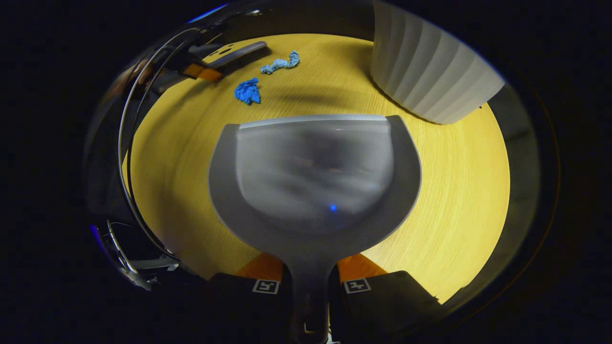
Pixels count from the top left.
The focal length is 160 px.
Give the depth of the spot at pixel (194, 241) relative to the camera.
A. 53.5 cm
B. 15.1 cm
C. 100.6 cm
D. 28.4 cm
B. 15.1 cm
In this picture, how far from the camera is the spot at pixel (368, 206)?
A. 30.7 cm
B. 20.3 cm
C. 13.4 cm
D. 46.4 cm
C. 13.4 cm
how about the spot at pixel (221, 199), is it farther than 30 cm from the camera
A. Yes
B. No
B. No
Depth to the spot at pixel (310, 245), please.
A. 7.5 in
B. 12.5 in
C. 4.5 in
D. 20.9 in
C. 4.5 in
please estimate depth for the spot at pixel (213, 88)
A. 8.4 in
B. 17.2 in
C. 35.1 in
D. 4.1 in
A. 8.4 in
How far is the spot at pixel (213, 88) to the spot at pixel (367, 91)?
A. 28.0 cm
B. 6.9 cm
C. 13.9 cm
A. 28.0 cm
